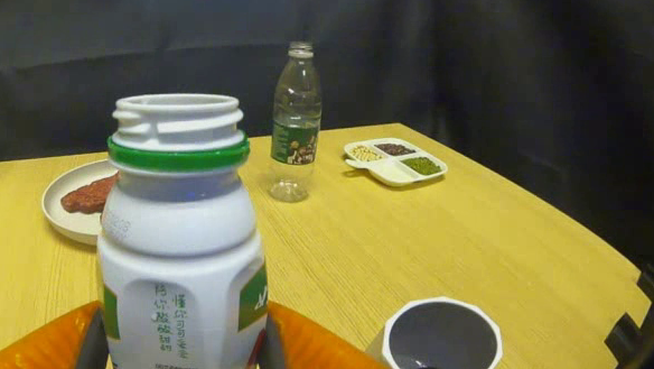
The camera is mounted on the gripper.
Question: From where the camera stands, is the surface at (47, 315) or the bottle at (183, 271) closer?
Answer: The bottle at (183, 271).

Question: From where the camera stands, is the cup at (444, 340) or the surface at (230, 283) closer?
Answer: The surface at (230, 283).

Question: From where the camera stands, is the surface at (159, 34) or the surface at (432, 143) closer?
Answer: The surface at (159, 34).

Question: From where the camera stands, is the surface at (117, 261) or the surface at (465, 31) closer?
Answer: The surface at (117, 261).

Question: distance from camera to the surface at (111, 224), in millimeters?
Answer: 84 mm.

